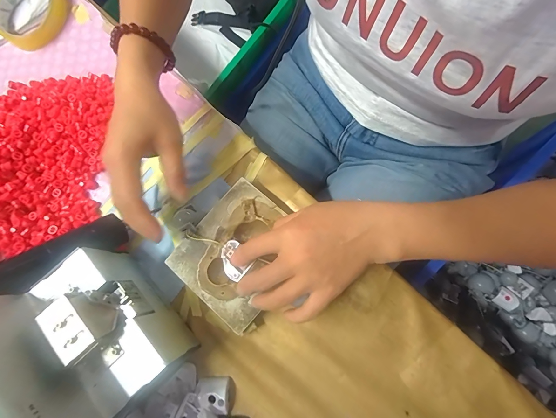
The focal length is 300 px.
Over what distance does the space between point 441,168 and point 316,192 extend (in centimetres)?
16.6

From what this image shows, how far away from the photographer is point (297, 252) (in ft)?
0.761

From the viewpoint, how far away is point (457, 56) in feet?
0.598

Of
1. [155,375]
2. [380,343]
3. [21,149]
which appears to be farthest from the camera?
[21,149]

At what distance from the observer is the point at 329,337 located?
11.40 inches

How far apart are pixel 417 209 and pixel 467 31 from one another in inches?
4.81

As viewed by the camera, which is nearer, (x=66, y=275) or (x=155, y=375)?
(x=155, y=375)

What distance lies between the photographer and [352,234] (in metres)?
0.231

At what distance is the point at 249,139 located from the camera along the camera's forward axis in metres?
0.344

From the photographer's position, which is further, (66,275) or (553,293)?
(553,293)

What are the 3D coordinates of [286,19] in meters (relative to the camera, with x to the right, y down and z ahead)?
(0.019, -0.441, 0.697)

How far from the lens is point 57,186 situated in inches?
13.59

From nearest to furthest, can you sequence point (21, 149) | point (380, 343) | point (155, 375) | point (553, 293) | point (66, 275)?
point (155, 375)
point (66, 275)
point (380, 343)
point (21, 149)
point (553, 293)

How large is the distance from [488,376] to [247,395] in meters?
0.225

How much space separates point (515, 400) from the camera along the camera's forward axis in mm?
267

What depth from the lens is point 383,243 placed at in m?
0.230

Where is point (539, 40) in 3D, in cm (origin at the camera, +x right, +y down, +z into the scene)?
(13.5, -8.7, 15.4)

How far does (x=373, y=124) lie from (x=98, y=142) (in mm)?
316

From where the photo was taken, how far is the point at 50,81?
0.372 metres

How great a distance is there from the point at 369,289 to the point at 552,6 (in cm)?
23.9

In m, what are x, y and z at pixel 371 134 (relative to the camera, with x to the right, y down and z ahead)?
(0.112, -0.089, 0.358)

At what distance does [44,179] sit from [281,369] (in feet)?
1.098
